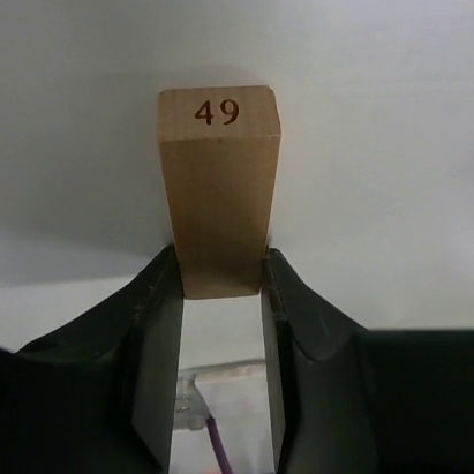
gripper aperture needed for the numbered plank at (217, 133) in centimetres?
2.3 centimeters.

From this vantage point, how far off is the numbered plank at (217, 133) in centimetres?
8.7 centimeters.

